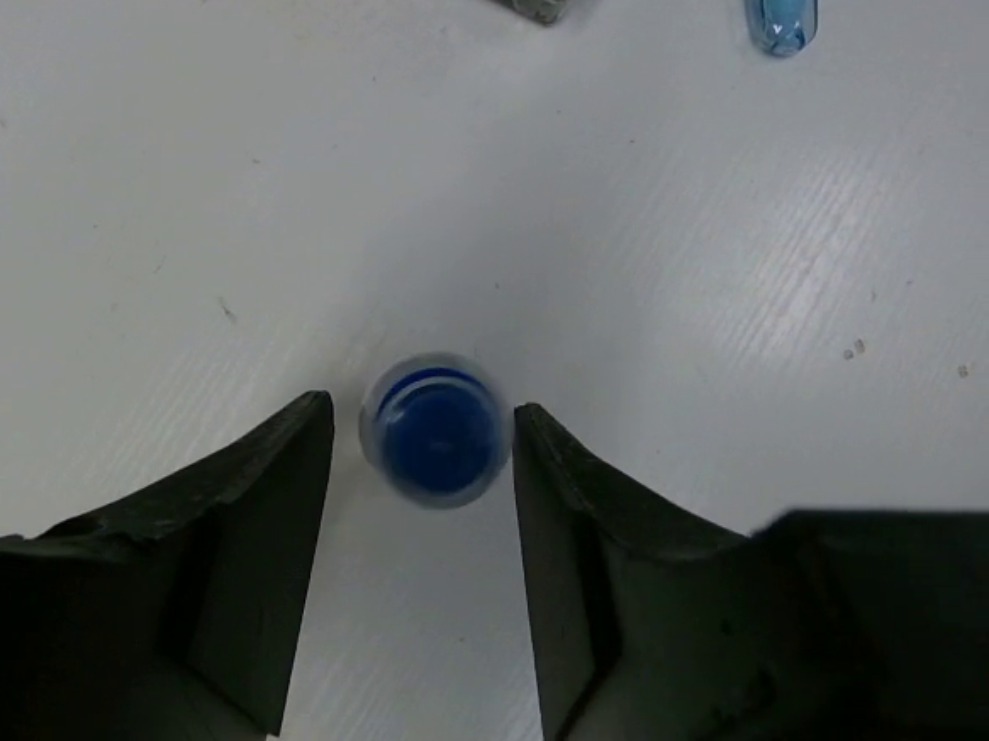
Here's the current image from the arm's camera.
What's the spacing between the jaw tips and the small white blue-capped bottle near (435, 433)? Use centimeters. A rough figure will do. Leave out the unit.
2

